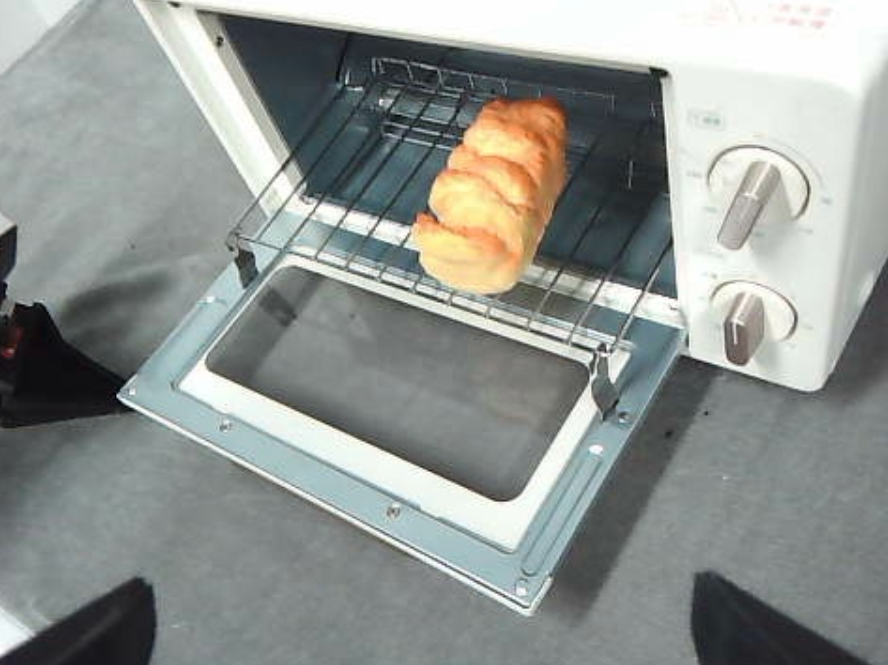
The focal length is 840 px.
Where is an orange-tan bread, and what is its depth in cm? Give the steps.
Position in the image: (496, 190)
Edge pixels: (451, 285), (544, 98)
Size in the image = √((544 − 451)² + (285 − 98)²) = 209 px
Real size ≈ 10.6 cm
Depth = focal length × real size ÷ size in the image = 840 × 10.6 ÷ 209 = 42.6 cm
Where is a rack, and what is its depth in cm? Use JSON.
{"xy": [338, 205], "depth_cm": 54.5}
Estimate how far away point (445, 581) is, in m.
0.433
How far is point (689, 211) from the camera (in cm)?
34.7
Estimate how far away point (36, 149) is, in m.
0.777
